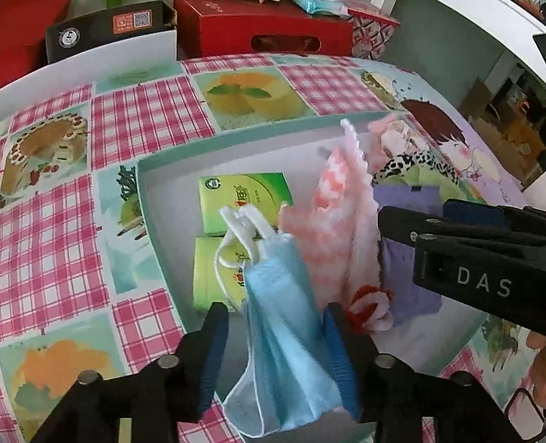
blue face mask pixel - 282,343
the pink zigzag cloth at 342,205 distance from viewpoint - 167 millimetres
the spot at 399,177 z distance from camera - 187 millimetres
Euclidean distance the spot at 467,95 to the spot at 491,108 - 187 millimetres
